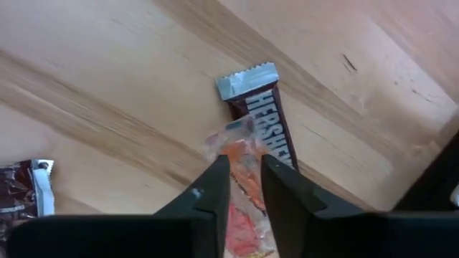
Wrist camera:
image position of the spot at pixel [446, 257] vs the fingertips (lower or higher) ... Lower.
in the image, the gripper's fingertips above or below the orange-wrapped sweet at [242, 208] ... Above.
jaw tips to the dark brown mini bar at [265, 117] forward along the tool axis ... 0.023 metres.
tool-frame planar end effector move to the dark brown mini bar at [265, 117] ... Right 0.009 metres, up 0.016 metres.
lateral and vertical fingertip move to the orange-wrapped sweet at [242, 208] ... Left 0.002 metres, down 0.040 metres.
